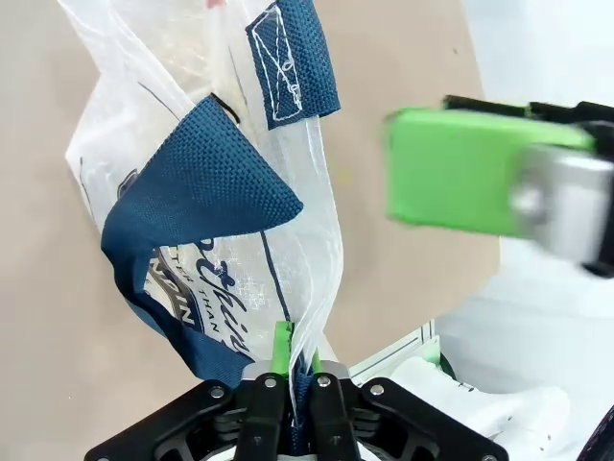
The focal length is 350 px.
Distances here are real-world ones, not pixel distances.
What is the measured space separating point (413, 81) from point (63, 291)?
0.541 m

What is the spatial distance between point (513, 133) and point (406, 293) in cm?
48.2

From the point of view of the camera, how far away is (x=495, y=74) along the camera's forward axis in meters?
0.696

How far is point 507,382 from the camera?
0.942m

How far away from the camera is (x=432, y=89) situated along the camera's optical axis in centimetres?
49.8

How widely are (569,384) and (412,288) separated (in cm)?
73.2

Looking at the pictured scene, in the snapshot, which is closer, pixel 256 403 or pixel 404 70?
pixel 256 403

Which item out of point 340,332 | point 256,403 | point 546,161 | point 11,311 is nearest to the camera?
point 546,161

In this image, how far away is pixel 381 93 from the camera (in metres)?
0.451

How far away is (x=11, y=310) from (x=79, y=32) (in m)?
0.301

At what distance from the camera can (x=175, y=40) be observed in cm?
30.5

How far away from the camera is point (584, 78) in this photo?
52.8 cm

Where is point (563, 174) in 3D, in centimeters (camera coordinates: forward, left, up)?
(6.7, -6.2, 1.5)

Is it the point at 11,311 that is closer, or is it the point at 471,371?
the point at 11,311

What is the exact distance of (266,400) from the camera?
0.093 metres

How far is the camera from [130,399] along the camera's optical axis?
0.348m

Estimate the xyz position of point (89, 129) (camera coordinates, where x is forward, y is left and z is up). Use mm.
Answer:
(284, 213, 104)

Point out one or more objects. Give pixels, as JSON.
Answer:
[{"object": "navy strap", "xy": [206, 177]}]
